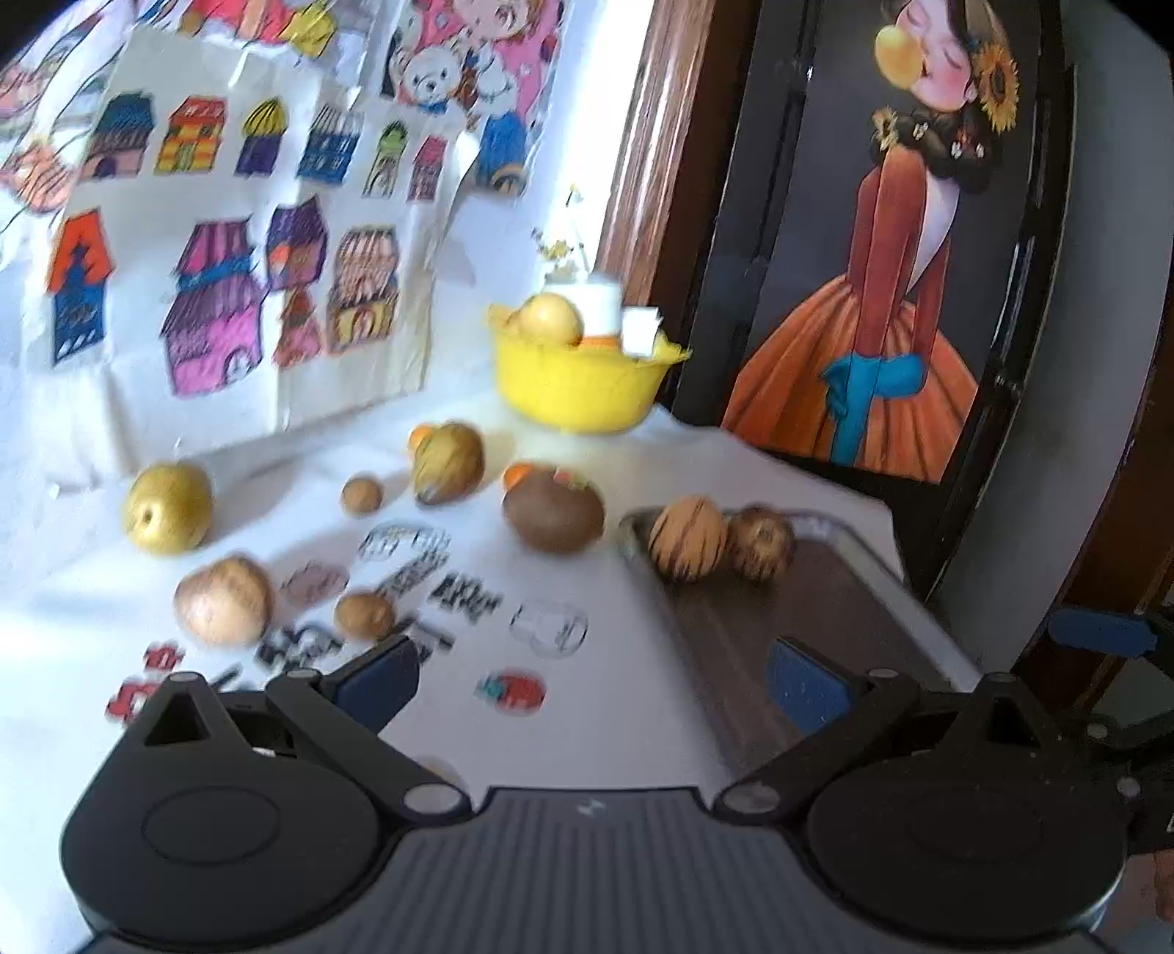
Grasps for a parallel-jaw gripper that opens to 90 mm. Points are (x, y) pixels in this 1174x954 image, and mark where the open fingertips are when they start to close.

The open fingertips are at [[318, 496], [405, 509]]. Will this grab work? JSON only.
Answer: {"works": true}

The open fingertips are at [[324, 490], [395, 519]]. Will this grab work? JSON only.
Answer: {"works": true}

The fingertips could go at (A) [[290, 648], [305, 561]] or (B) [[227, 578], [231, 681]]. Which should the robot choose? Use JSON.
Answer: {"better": "B", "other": "slips"}

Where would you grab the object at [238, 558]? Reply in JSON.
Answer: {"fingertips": [[147, 636], [310, 603]]}

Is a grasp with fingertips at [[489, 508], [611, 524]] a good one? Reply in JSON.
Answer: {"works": true}

